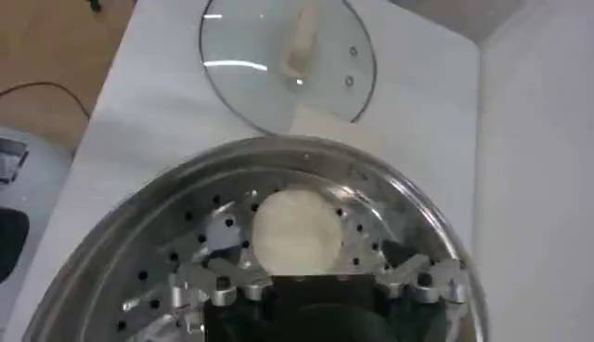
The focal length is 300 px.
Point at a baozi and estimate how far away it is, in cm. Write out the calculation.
Position in the image: (296, 232)
Endpoints: (251, 231), (342, 231)
Size in pixels = 342 - 251 = 91 px
Physical size ≈ 7.2 cm
Depth = focal length × physical size / size in pixels = 300 × 7.2 / 91 = 23.7 cm
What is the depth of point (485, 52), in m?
0.60
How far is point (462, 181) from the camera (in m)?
0.53
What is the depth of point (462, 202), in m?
0.52
